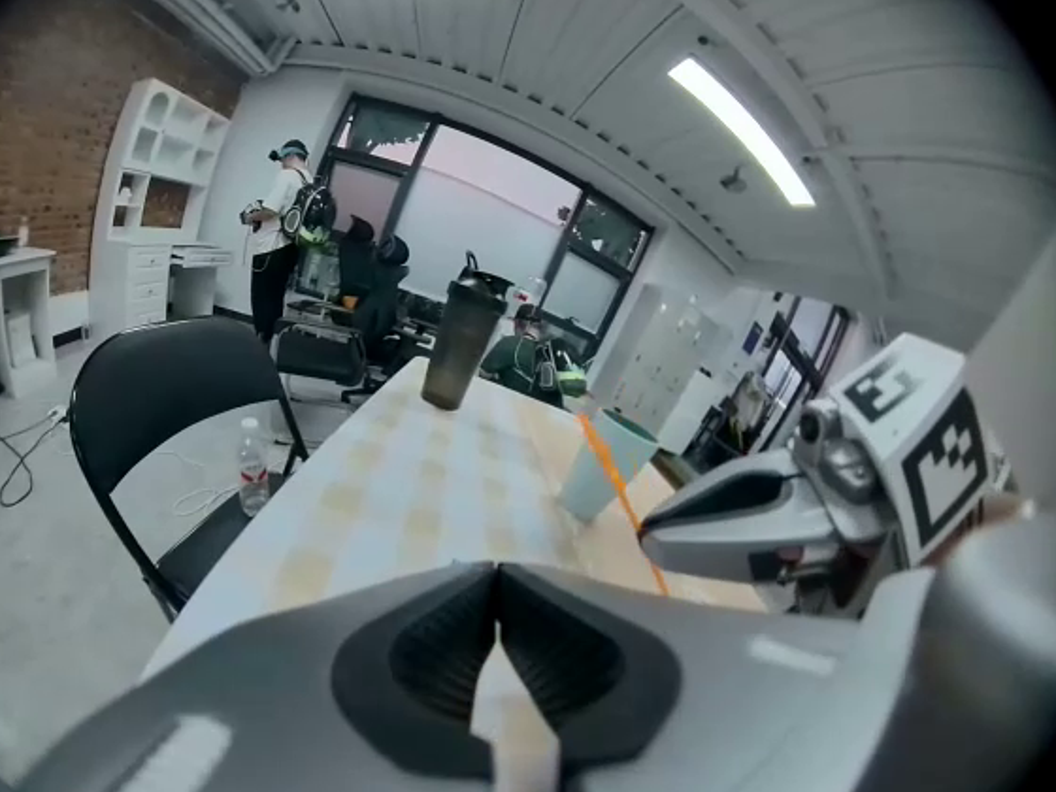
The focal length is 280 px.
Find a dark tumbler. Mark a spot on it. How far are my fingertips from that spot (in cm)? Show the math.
Where the fingertips would meet: at (508, 550), depth ≈ 11.0 cm
Dark tumbler: at (455, 346), depth ≈ 40.4 cm
Forward = object depth − fingertip depth = 40.4 − 11.0 = 29.4 cm
Right of the fingertips ≈ -5.8 cm
Down from the fingertips ≈ -16.2 cm
Distance = √(forward² + right² + down²) = √(29.4² + (-5.8)² + (-16.2)²) = 34.1 cm
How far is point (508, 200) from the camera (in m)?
2.431
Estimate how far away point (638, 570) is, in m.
0.268
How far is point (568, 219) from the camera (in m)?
2.570
